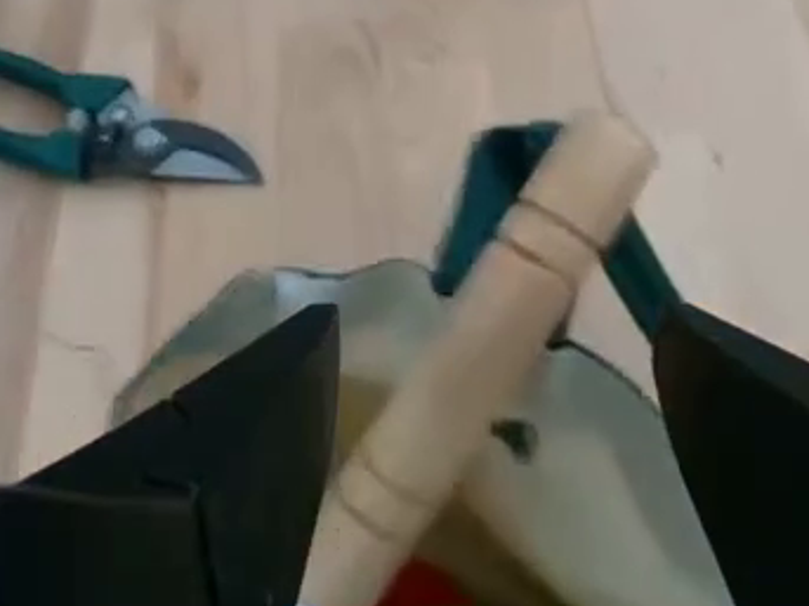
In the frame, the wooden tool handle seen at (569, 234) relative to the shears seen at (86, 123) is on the right.
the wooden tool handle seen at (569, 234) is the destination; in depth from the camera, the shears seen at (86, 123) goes closer
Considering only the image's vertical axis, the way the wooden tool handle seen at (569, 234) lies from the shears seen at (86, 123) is down.
